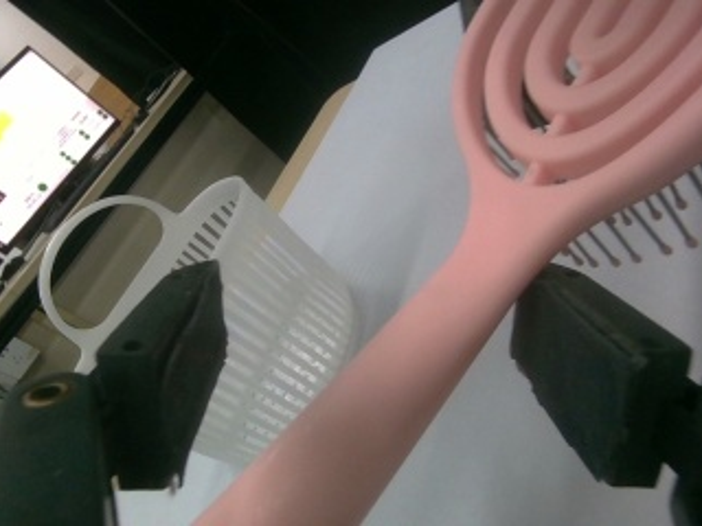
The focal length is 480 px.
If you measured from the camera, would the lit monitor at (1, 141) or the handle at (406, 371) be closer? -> The handle.
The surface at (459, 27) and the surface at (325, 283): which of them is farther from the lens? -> The surface at (459, 27).
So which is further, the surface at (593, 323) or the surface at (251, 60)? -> The surface at (251, 60).
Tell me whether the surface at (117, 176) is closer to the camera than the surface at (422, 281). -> No.
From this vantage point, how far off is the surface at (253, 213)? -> 0.228 m.
